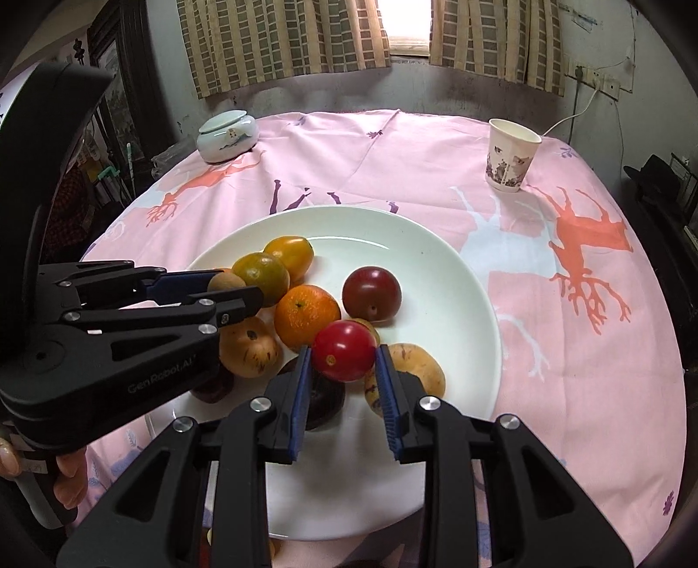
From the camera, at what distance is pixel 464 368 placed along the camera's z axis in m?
0.151

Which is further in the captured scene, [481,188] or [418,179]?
[418,179]

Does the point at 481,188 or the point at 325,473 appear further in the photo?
the point at 481,188

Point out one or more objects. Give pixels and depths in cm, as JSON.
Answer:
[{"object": "paper cup", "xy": [513, 157], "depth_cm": 25.1}, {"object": "lidded ceramic jar", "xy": [227, 136], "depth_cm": 42.9}, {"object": "white plate", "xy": [436, 306], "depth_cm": 18.8}, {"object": "shiny red fruit", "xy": [345, 354], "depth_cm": 11.2}]

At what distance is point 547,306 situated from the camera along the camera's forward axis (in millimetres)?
179

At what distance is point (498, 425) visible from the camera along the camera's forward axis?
6.1 cm

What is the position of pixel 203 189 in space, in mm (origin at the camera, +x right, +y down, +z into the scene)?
(-244, -165, 394)

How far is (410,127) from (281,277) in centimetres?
42.6

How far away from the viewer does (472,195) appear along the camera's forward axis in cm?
28.7

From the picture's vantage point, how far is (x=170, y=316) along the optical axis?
8.3 cm

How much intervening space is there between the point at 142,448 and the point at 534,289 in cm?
35.7

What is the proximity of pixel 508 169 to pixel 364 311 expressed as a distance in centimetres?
26.8

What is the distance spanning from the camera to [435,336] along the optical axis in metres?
0.176

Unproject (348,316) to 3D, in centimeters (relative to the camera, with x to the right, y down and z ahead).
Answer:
(0.2, 2.2, 19.2)

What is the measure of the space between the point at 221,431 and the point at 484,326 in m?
0.155

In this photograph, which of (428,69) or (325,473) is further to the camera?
(428,69)

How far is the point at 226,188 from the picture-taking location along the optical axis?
0.362 meters

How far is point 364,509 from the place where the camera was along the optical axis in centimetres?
10.5
